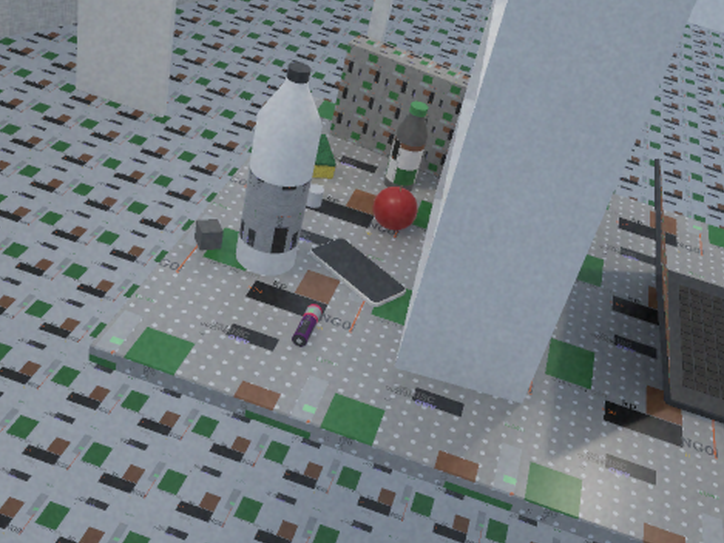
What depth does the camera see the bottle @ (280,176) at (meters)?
Its depth is about 1.23 meters.
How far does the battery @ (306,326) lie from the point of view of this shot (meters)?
1.23 meters, roughly.
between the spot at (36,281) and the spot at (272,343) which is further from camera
My answer is the spot at (36,281).
